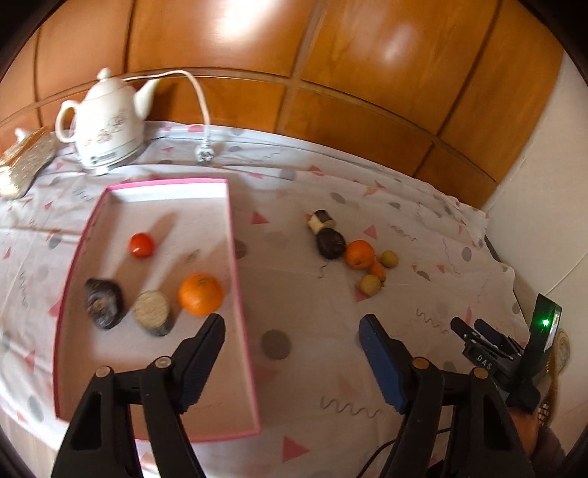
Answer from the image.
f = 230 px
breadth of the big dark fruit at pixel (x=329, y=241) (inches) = 1.5
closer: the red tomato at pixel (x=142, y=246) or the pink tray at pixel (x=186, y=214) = red tomato
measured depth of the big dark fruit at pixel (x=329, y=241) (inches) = 11.2
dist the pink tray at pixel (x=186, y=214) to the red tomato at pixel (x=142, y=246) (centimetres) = 8.2
